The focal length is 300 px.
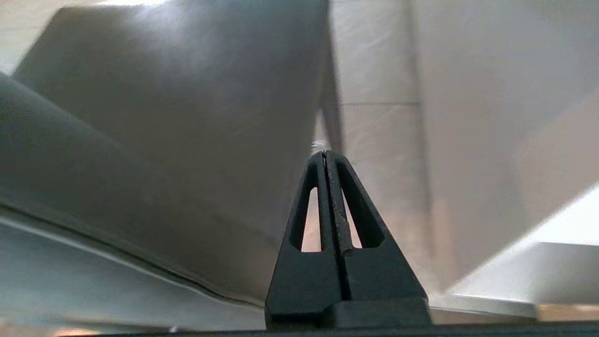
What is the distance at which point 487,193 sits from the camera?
1.146 ft

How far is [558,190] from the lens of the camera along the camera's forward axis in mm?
216

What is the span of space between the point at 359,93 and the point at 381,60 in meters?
0.179

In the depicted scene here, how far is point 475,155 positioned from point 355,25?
102.2 cm

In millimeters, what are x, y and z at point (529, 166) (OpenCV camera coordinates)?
(194, -4, 255)

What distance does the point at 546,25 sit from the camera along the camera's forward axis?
237mm

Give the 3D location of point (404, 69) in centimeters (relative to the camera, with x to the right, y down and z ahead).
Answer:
(35.7, -35.8, 105.2)

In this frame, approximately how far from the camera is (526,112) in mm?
261

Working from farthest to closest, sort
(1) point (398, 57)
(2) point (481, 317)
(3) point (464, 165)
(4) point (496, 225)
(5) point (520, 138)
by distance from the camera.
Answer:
(1) point (398, 57), (2) point (481, 317), (3) point (464, 165), (4) point (496, 225), (5) point (520, 138)

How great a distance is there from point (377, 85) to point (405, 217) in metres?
0.490

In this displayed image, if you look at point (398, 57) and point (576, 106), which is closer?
point (576, 106)

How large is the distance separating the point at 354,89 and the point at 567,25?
2.815 feet

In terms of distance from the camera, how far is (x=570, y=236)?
0.268m

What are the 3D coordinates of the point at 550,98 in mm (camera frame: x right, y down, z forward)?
(187, -55, 225)

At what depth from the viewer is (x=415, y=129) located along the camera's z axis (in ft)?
2.992

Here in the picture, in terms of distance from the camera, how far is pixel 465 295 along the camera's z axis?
56.1 cm

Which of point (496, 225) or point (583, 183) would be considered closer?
point (583, 183)

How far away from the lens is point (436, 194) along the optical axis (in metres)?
0.618

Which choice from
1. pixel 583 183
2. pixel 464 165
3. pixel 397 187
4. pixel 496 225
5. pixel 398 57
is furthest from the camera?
pixel 398 57

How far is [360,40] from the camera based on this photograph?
1.178 metres

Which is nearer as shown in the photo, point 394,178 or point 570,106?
point 570,106

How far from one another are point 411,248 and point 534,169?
528mm

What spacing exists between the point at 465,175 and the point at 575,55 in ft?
0.835
